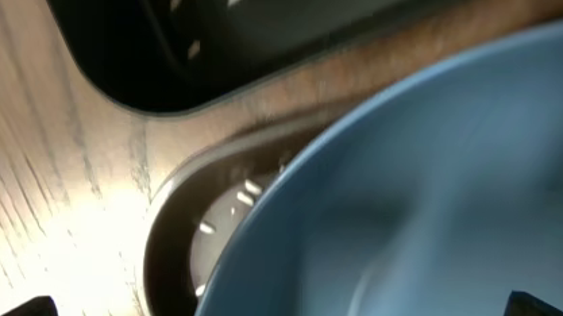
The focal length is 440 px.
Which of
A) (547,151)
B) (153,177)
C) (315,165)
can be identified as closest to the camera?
(315,165)

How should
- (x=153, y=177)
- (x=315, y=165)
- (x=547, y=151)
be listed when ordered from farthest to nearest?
1. (x=153, y=177)
2. (x=547, y=151)
3. (x=315, y=165)

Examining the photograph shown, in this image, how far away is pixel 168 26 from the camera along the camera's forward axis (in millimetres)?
145

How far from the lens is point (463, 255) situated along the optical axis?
5.56 inches

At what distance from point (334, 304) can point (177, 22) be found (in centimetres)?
10.7

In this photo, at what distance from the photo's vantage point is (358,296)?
0.147 metres

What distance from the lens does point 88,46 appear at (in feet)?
0.392

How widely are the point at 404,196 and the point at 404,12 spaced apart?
5.6 cm

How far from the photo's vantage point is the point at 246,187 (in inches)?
5.78

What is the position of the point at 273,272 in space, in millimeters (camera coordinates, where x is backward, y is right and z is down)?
(-126, -2, 33)

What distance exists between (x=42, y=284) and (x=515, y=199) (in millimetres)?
172

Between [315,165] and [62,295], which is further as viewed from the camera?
[62,295]

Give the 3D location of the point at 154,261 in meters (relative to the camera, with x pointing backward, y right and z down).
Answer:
(-0.150, -0.044, 0.036)

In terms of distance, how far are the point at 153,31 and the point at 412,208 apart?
0.101m

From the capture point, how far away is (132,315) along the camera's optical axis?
0.164 m

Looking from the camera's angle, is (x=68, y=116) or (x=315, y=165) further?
(x=68, y=116)

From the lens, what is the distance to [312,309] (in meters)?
0.144

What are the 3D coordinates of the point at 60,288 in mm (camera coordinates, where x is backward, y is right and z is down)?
(-167, -85, 50)

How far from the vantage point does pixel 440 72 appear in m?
0.092

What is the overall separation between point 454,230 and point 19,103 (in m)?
0.158

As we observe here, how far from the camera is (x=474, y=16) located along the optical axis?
5.21 inches

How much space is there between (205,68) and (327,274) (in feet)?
0.256
